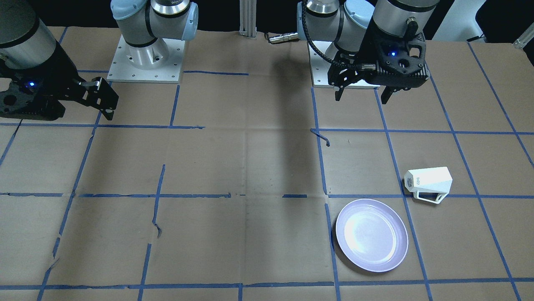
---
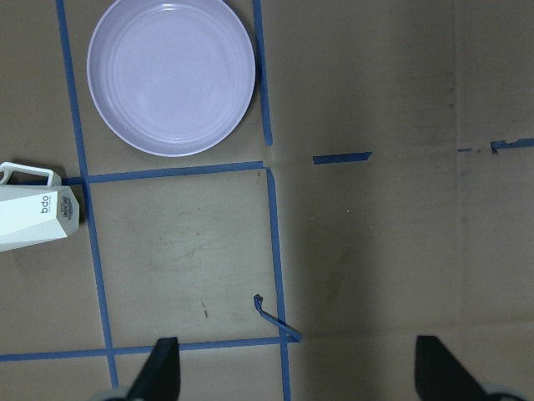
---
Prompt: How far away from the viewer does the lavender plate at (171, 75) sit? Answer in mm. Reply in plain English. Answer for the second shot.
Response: About 471 mm from the camera.

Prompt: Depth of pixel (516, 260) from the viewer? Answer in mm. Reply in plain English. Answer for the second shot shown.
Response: Approximately 502 mm.

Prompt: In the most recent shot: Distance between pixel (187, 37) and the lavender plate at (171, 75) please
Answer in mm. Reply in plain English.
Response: Best guess: 49 mm.

